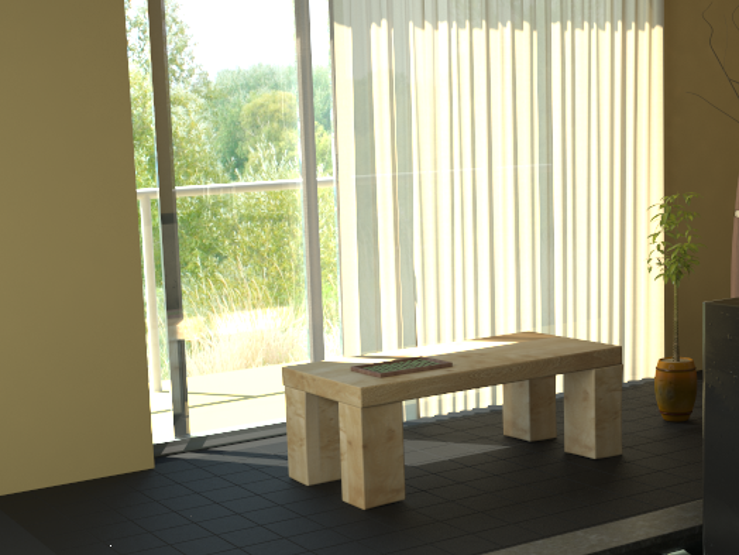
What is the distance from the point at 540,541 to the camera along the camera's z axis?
338 centimetres

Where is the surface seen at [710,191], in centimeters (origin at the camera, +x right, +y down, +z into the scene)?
(162, -41, 609)

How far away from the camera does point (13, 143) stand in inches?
167

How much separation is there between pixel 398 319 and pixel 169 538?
166 cm

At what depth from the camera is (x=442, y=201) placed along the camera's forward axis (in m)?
5.18

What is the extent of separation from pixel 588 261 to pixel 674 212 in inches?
23.5

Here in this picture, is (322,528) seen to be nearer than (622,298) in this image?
Yes

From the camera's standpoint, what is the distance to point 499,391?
5.41 m

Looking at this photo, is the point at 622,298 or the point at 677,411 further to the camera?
the point at 622,298

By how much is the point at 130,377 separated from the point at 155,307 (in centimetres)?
34

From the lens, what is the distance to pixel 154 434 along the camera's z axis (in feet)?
15.7

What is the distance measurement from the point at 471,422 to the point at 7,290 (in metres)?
1.99

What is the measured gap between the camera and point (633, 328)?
584 centimetres

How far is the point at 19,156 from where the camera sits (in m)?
4.25

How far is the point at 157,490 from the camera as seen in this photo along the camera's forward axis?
4296mm

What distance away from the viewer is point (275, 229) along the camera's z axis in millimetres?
5013

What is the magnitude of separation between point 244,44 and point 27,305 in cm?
136

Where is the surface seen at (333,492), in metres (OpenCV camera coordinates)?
(-0.12, 0.73, 4.21)

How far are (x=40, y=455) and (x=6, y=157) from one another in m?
1.05

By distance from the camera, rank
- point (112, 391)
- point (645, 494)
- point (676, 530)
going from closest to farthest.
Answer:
point (676, 530) → point (645, 494) → point (112, 391)

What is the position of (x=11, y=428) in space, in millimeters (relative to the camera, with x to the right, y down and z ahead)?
(-1253, 528, 4302)

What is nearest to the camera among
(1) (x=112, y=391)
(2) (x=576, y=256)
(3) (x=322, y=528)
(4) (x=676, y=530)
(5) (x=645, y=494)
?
(4) (x=676, y=530)

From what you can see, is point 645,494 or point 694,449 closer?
point 645,494
